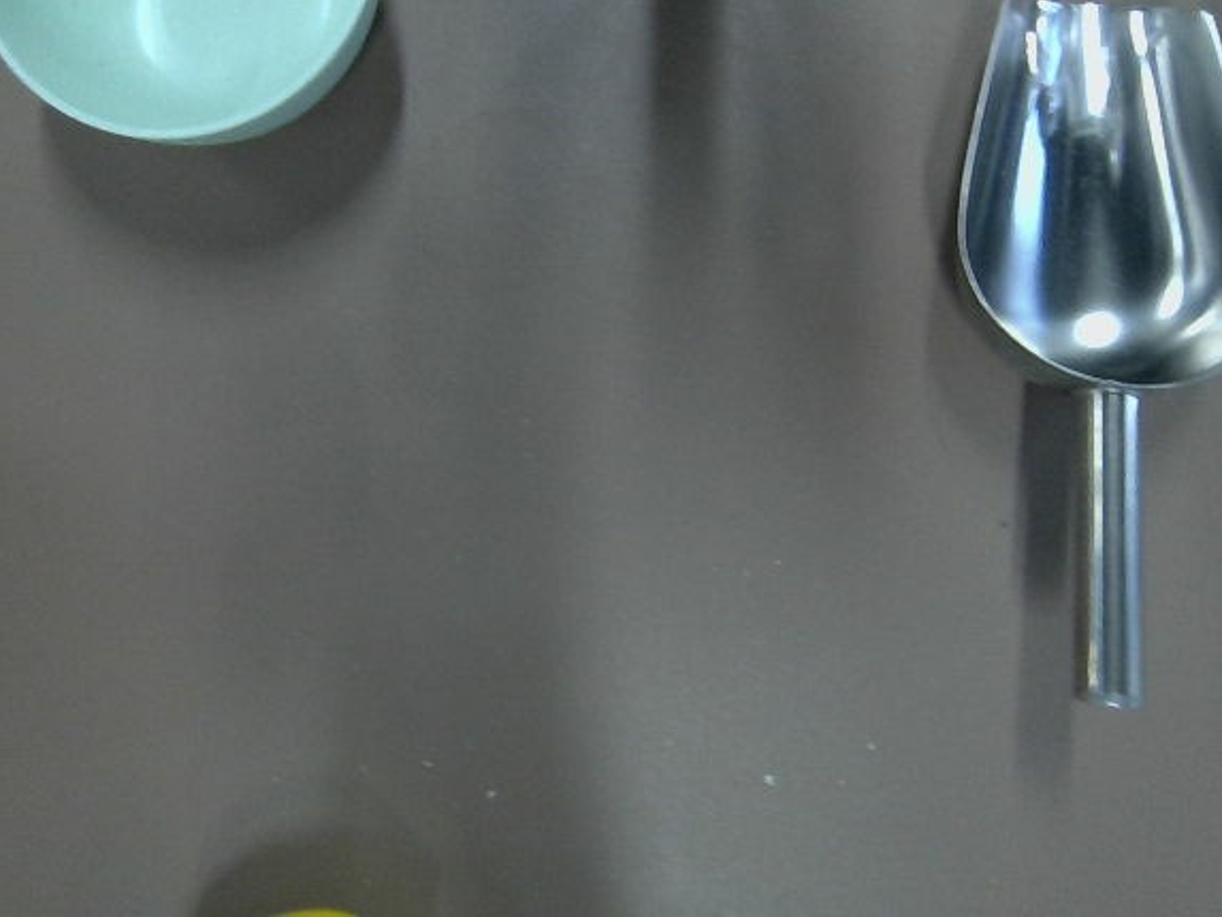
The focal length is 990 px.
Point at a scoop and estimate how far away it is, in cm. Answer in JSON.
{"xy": [1110, 201], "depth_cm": 32.3}
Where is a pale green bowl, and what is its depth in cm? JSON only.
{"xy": [161, 15], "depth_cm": 36.0}
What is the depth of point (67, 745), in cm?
35.5
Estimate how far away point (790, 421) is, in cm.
34.9
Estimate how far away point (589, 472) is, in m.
0.35
